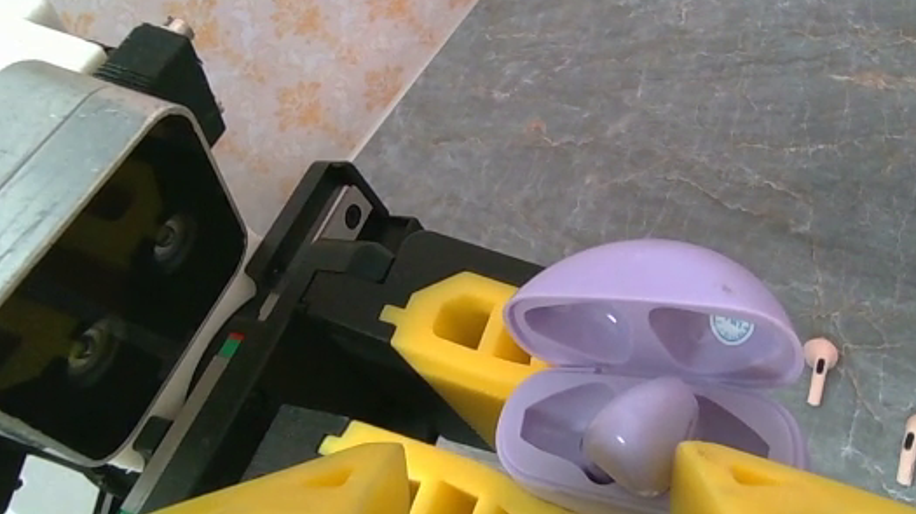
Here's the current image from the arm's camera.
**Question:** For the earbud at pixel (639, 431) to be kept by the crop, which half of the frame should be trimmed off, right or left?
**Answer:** left

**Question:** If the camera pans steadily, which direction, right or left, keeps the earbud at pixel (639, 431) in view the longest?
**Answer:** right

